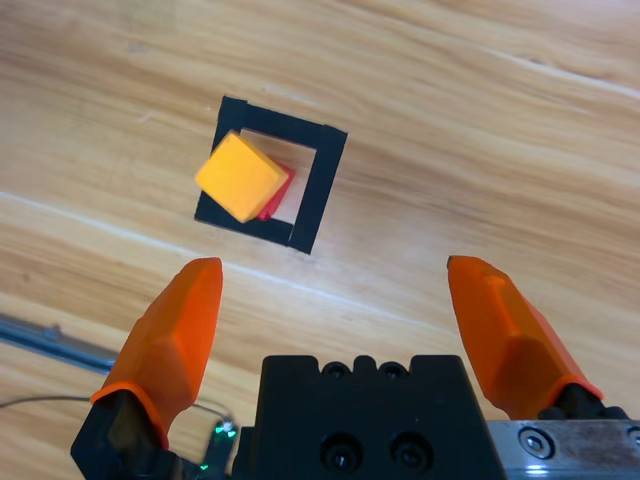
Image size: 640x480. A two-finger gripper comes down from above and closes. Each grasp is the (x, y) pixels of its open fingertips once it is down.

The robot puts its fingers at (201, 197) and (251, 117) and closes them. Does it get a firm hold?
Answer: Yes

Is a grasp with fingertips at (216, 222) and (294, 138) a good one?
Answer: Yes

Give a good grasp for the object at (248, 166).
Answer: [[213, 146], [287, 209]]

